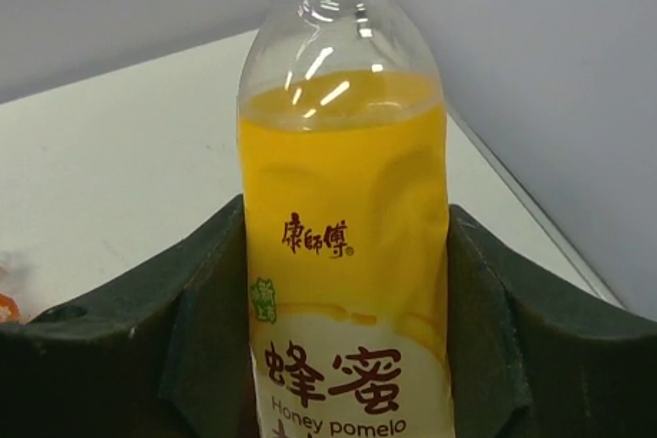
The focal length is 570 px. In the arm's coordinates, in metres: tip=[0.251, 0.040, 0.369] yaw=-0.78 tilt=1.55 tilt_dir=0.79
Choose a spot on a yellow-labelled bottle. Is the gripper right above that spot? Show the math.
Yellow-labelled bottle: pixel (341, 108)
Going straight down, the gripper lands at: (348, 213)
Error right in the image ≈ -0.002 m
Error up in the image ≈ -0.002 m
Image right, in the arm's axes = (cos(yaw), sin(yaw)) = (cos(-0.78), sin(-0.78)) = (0.711, -0.703)
Image up, in the arm's axes = (-sin(yaw), cos(yaw)) = (0.703, 0.711)
Move = error right × image right + error up × image up = -0.002 × (0.711, -0.703) + (-0.002) × (0.703, 0.711) = (-0.003, 0.000) m
Goal = tip + move = (0.251, 0.040) + (-0.003, 0.000) = (0.248, 0.040) m
Length of the move = √((-0.003)² + 0.000²) = 0.003 m
Lined up (within 0.02 m)? 0.003 < 0.02, so yes
